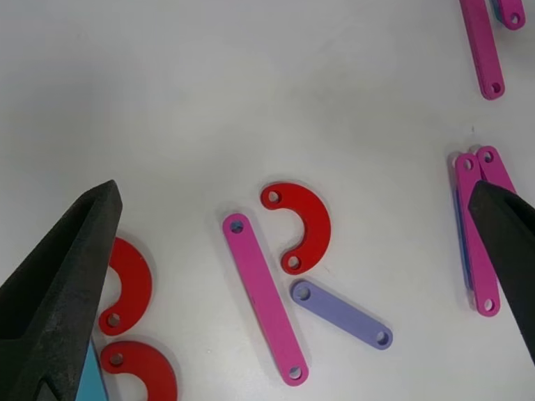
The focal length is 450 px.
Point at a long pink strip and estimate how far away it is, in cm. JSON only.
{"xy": [486, 296], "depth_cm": 35.2}
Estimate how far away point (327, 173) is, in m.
0.346
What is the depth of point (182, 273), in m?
0.321
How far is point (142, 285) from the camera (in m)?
0.309
